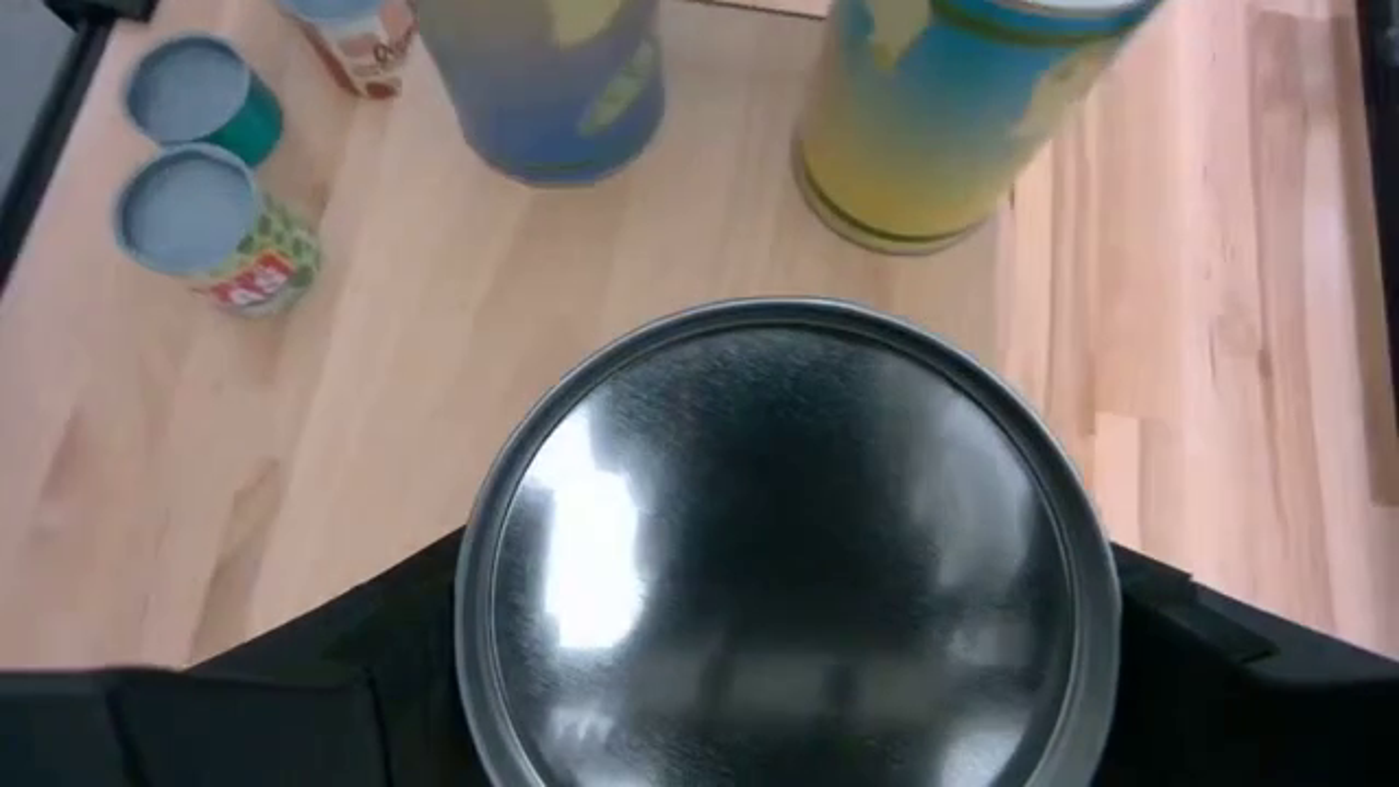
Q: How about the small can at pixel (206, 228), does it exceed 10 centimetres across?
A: No
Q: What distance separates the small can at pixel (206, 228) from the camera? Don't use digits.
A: Thirty-two centimetres
